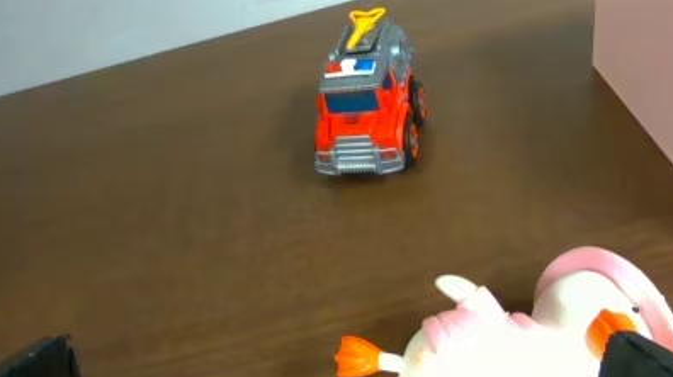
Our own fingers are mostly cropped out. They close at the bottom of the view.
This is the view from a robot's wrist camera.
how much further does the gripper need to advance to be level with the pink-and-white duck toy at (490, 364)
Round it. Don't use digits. Seven centimetres.
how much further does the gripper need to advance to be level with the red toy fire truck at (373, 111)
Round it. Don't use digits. Twenty-four centimetres.
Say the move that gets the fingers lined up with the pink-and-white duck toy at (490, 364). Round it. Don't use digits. Right five centimetres, then down seven centimetres.
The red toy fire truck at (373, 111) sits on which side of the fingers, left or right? Right.
